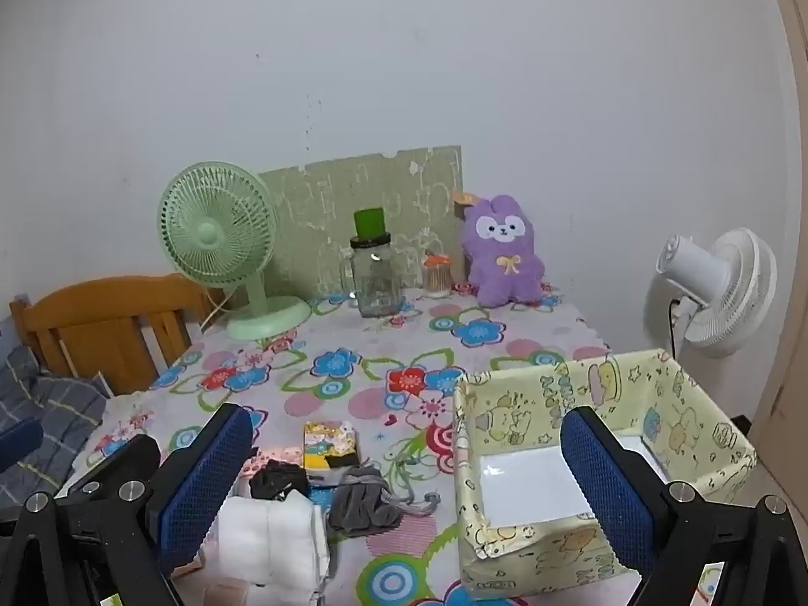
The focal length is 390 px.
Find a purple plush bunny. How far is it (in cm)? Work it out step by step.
Pixel: (497, 237)
Endpoints: (470, 258), (532, 245)
Size in the image = √((532 - 470)² + (258 - 245)²) = 63 px
Actual size ≈ 11.7 cm
Depth = focal length · actual size / size in the image = 390 · 11.7 / 63 = 72.4 cm
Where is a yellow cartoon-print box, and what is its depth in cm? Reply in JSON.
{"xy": [643, 395], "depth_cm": 29.7}
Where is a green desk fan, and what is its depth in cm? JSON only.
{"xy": [215, 211], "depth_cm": 53.7}
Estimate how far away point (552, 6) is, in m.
0.59
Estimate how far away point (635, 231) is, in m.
0.76
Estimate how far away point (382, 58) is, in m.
0.65
